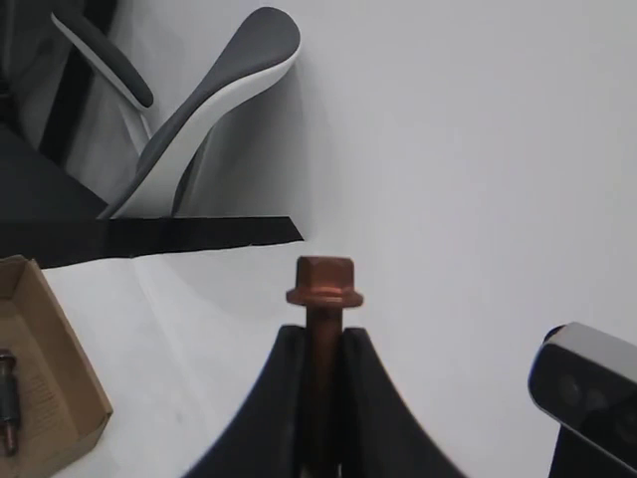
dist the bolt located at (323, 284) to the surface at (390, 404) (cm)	3.0
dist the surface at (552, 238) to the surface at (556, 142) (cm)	8.8
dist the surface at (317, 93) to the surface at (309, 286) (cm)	56.2
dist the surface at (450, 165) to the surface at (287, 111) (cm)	25.4
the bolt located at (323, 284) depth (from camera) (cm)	10.7
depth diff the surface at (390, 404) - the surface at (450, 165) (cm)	-43.7
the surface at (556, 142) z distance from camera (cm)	45.6
